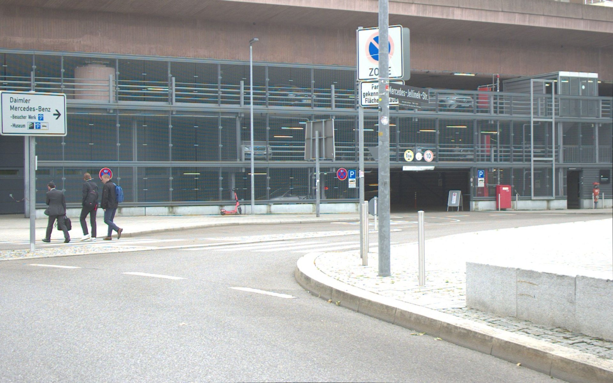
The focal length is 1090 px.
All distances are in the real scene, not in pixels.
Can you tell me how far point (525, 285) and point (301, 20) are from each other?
48717mm

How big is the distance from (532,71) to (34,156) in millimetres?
32315

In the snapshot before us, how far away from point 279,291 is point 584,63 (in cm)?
5760

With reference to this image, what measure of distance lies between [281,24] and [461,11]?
9775 millimetres

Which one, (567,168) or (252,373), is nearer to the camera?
(252,373)

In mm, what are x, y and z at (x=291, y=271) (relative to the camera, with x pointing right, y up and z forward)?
(-205, -1352, 17709)

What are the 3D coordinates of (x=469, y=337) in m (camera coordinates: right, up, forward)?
(1.51, -1.36, 10.05)

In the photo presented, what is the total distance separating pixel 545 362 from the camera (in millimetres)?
8819

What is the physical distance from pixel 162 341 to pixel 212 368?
154cm

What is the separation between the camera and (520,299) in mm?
10646

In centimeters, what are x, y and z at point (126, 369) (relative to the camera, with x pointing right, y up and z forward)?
(-142, -144, 874)

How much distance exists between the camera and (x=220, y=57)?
56.6m

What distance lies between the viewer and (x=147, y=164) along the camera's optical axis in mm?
49276

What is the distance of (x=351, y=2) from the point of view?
55.8m

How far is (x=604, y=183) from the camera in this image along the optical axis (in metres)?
61.9

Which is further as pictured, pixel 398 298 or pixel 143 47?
pixel 143 47

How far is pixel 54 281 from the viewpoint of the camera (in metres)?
15.9

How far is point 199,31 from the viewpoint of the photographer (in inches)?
2216

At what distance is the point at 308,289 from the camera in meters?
15.1

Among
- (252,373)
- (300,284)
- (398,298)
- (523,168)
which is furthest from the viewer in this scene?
(523,168)

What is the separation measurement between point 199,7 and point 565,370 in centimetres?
4731

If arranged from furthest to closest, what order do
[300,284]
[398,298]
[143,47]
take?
1. [143,47]
2. [300,284]
3. [398,298]

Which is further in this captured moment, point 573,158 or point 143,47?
point 573,158
